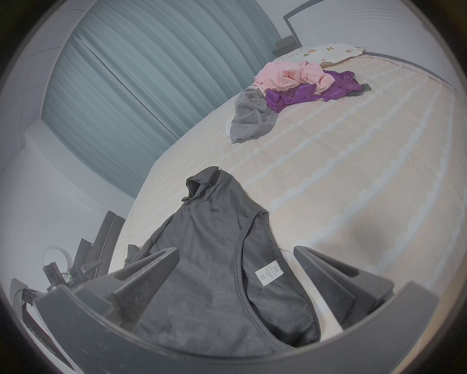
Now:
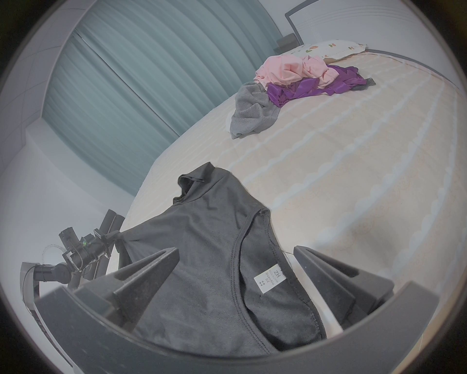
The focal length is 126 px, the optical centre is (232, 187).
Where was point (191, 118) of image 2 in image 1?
[190, 121]
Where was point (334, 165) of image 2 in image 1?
[327, 170]
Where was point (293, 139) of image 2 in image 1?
[290, 145]
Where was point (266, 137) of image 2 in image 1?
[265, 143]
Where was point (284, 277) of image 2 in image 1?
[282, 272]
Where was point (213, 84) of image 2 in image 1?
[212, 86]
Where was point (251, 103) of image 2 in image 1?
[250, 109]
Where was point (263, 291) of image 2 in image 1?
[263, 284]
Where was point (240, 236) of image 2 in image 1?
[242, 236]
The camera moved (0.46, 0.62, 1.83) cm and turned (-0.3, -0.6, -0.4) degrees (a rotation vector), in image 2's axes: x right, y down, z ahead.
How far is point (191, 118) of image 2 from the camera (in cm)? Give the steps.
Match in image 1: (190, 121)
Lens distortion: too large to triangulate
Depth ~ 135.6 cm
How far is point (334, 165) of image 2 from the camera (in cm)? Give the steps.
Match in image 1: (327, 170)
Lens distortion: too large to triangulate
Depth ~ 15.3 cm
